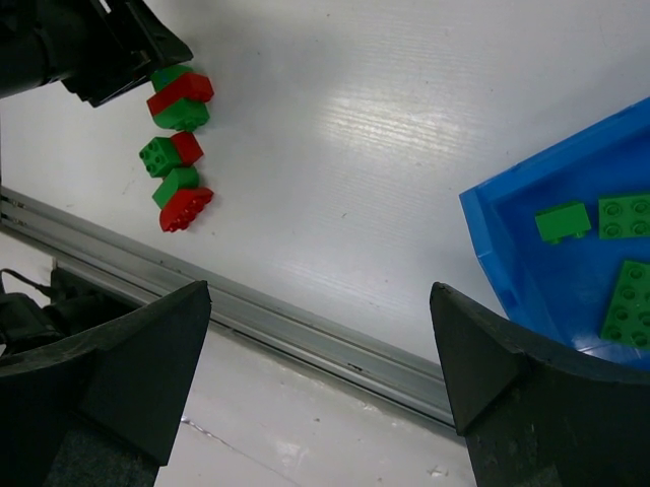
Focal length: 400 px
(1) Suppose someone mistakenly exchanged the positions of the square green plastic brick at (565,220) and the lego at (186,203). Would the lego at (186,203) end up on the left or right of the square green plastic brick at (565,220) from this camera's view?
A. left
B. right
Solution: B. right
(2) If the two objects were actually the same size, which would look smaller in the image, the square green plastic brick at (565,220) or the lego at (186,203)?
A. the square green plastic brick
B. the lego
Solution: B. the lego
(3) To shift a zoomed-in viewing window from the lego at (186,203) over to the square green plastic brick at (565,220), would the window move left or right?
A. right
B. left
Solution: A. right
